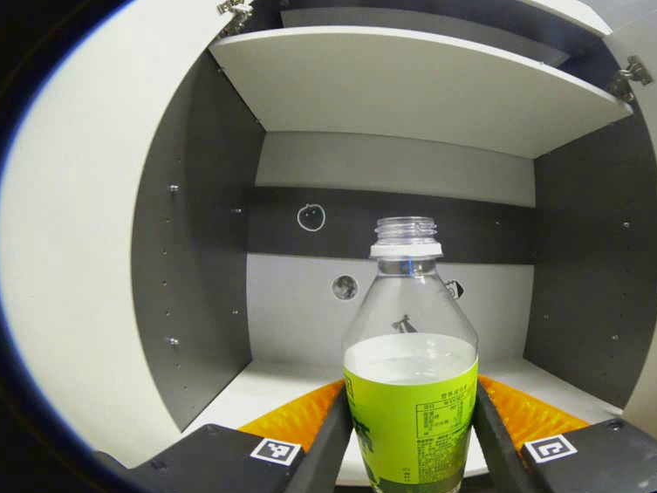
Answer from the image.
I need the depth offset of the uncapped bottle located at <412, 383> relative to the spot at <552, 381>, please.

About -189 millimetres.

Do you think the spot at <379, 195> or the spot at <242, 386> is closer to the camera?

The spot at <242, 386>.

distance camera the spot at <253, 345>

About 448 millimetres.

